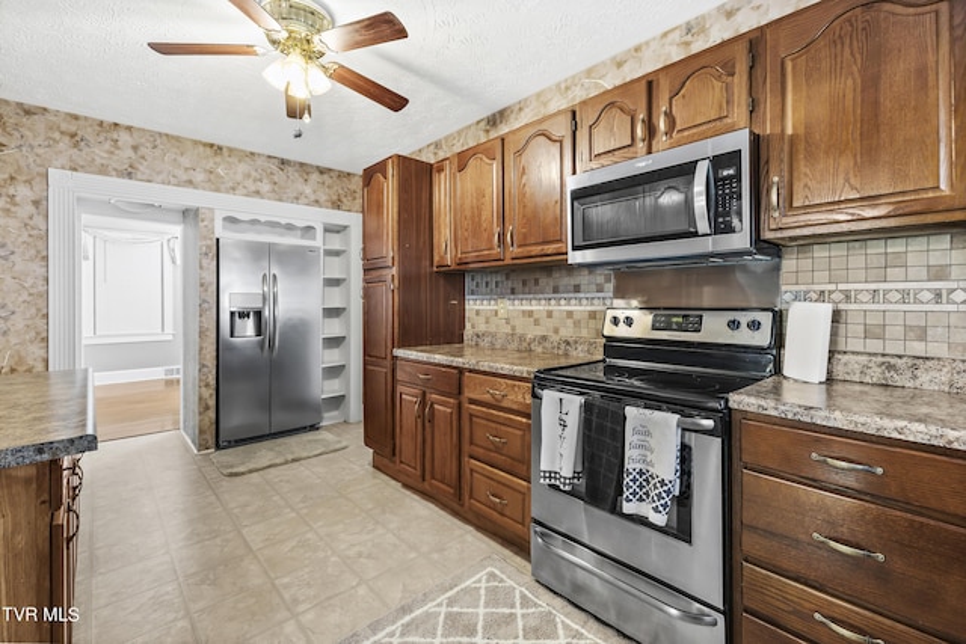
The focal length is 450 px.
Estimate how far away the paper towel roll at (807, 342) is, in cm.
167.6
